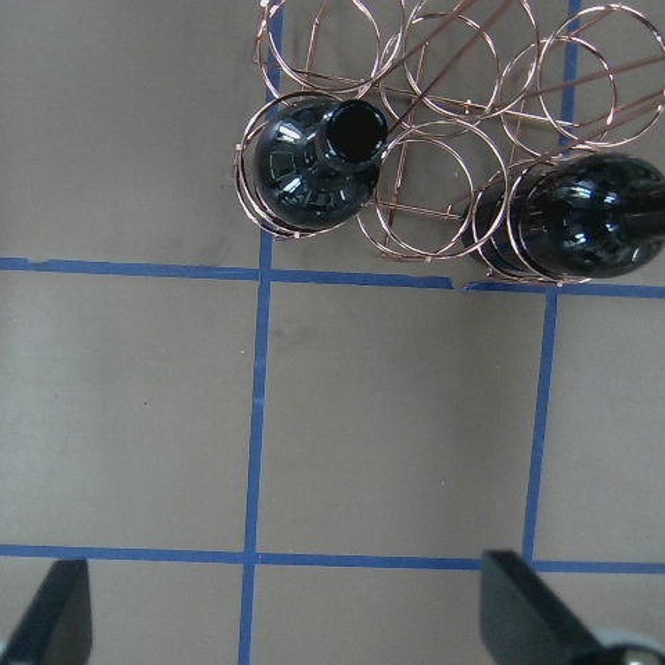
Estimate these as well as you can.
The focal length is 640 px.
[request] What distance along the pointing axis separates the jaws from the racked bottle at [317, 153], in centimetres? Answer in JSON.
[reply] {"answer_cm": 13.1}
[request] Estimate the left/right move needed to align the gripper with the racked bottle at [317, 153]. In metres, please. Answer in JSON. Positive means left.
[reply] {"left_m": -0.025}
